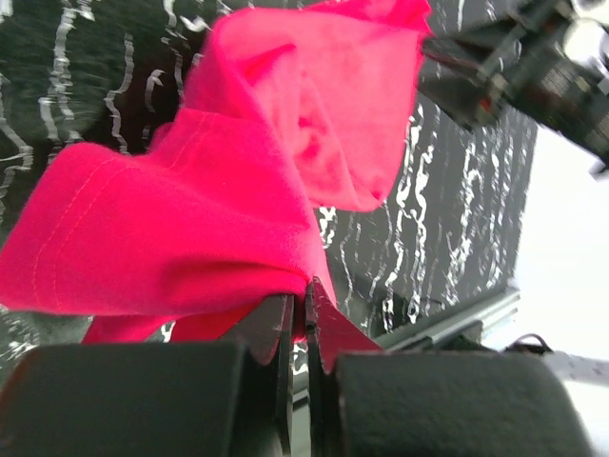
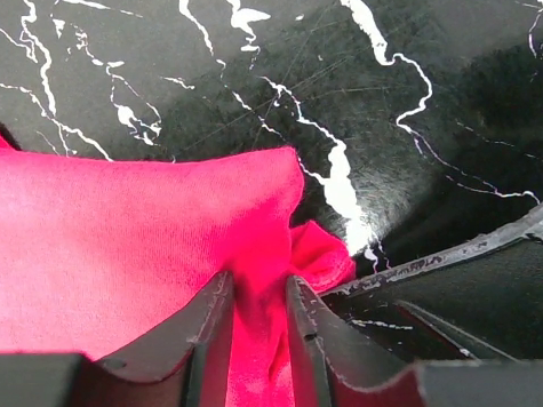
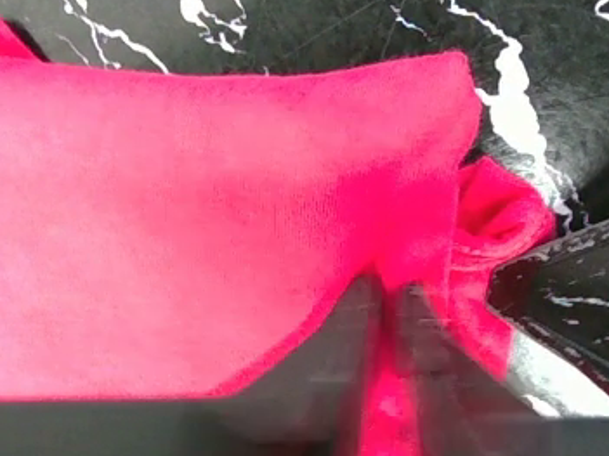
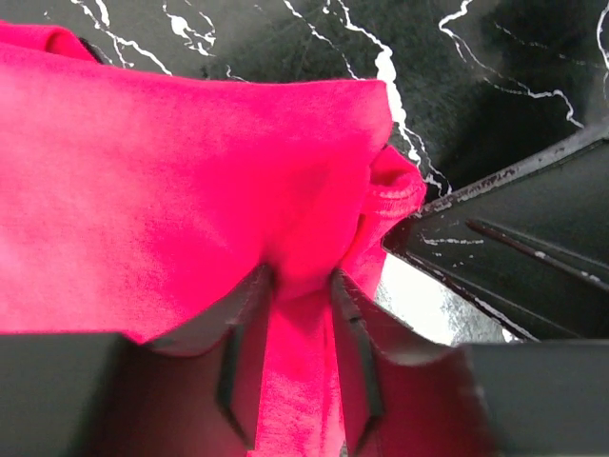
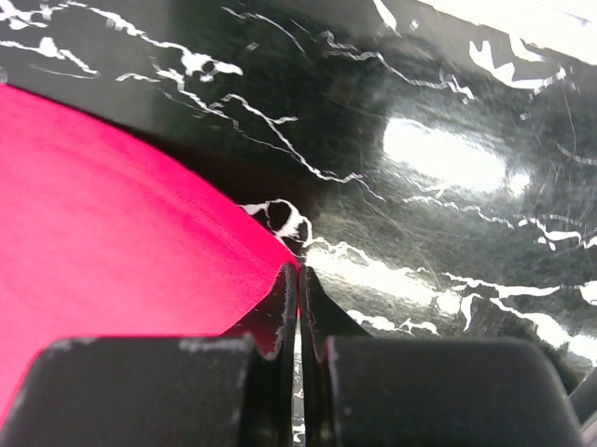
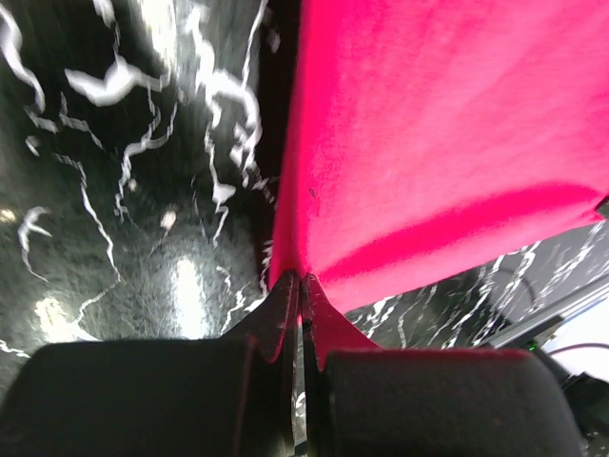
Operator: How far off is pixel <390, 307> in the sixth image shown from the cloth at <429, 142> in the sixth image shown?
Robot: The distance is about 13.7 centimetres.
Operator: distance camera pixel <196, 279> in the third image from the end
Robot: About 14.9 centimetres from the camera.
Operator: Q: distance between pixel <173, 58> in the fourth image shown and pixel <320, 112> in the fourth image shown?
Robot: Roughly 6.9 centimetres.
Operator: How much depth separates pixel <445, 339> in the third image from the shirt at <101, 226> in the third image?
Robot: Something like 4.2 centimetres.
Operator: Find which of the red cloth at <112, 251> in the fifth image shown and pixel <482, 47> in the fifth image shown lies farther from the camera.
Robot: The red cloth at <112, 251> in the fifth image shown lies farther out.
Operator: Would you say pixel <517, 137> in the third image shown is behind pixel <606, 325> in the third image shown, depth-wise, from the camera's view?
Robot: Yes
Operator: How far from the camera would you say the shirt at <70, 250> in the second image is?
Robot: I'd estimate 14.5 centimetres.
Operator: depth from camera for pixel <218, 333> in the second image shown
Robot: It's roughly 10.7 centimetres from the lens.
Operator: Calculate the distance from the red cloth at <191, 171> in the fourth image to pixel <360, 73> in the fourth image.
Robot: Roughly 7.6 centimetres.
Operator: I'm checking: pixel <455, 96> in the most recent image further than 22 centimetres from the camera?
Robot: No
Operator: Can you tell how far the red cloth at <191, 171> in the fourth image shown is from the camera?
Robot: 13.2 centimetres or so.
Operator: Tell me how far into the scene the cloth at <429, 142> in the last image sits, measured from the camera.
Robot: 15.4 centimetres, roughly.
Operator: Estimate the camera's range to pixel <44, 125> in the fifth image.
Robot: Estimated at 18.1 centimetres.
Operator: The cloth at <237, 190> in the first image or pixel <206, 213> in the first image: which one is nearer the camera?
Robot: Pixel <206, 213> in the first image, I think.
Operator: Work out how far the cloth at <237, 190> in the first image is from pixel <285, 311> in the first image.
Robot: Around 7.0 centimetres.
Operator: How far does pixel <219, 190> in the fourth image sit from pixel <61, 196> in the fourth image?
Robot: Approximately 6.3 centimetres.
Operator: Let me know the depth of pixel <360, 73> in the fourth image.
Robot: It's 14.4 centimetres away.
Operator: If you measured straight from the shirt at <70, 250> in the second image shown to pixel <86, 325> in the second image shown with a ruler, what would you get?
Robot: I'd say 2.6 centimetres.
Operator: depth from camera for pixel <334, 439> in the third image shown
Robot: Approximately 7.9 centimetres.
